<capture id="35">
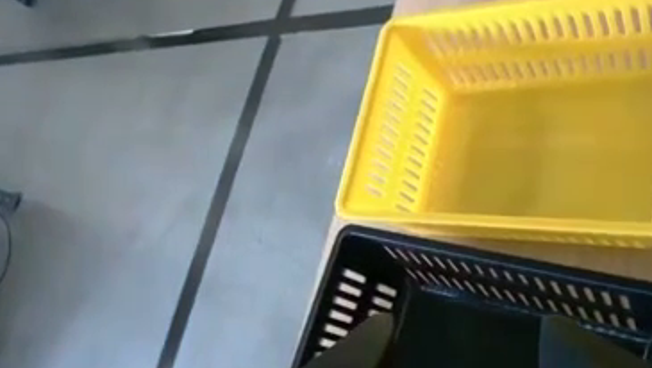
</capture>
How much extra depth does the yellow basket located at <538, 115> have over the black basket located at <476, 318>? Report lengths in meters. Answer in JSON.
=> {"estimate_m": 0.07}
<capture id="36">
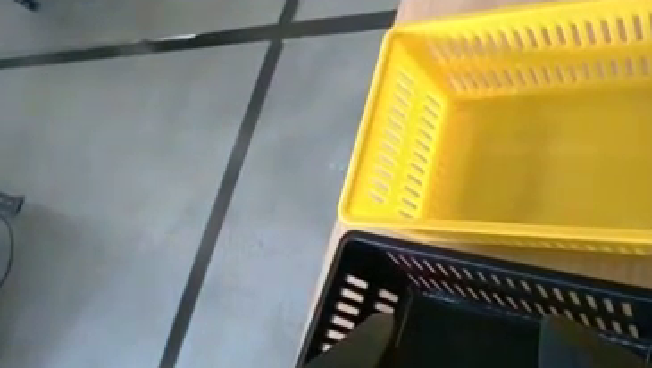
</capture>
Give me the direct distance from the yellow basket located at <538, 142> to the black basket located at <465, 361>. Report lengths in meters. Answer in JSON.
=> {"estimate_m": 0.15}
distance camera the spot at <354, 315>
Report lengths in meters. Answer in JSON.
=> {"estimate_m": 0.29}
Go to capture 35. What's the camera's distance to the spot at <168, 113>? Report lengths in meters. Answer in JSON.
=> {"estimate_m": 2.35}
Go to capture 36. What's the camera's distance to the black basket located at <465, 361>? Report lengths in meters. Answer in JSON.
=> {"estimate_m": 0.27}
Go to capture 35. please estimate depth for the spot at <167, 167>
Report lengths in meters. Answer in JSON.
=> {"estimate_m": 2.22}
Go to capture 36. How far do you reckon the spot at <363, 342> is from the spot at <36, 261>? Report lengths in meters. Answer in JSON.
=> {"estimate_m": 2.67}
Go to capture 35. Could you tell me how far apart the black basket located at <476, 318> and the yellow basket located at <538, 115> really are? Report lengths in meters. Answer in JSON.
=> {"estimate_m": 0.14}
